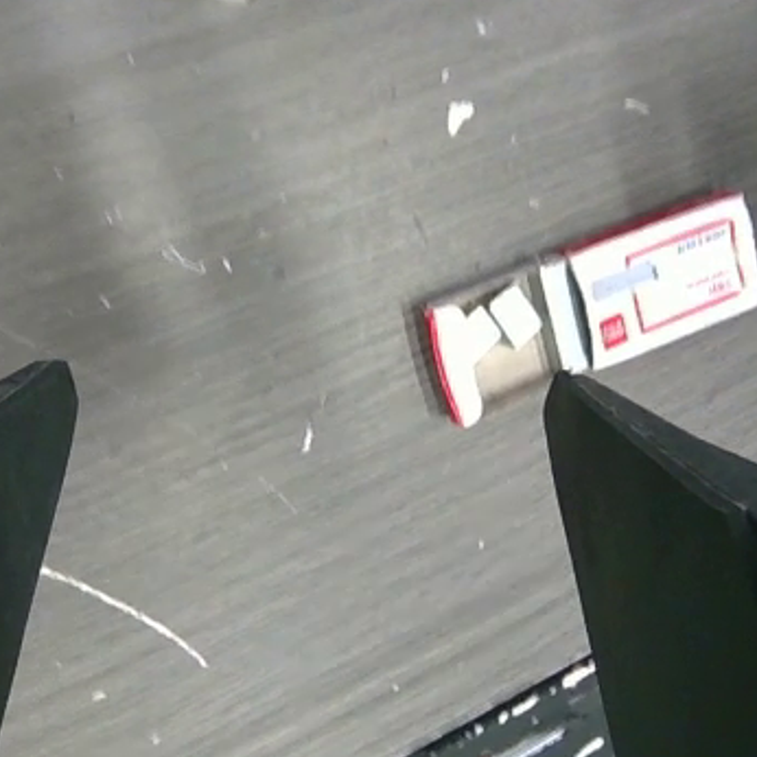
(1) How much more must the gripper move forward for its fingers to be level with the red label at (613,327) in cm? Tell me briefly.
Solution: The red label at (613,327): 8.0 centimeters.
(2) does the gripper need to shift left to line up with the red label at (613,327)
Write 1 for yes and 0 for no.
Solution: 0
